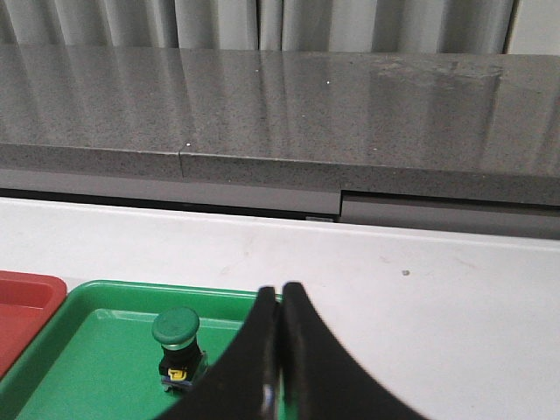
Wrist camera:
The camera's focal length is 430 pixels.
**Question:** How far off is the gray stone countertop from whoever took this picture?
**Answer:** 651 millimetres

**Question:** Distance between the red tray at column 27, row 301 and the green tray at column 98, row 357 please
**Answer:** 122 millimetres

